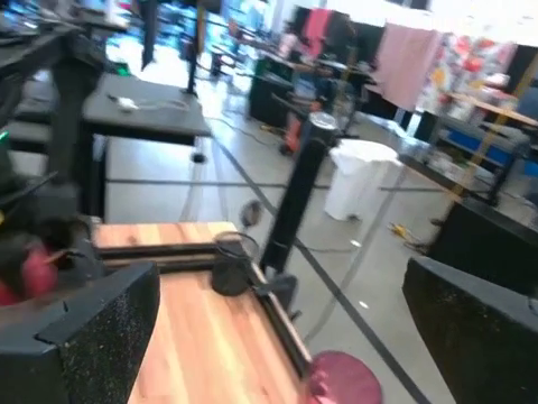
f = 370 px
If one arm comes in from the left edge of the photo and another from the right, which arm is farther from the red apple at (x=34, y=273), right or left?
right
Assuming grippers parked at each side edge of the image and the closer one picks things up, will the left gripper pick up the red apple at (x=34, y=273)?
yes
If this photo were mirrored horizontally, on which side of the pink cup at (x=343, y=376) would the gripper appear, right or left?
right
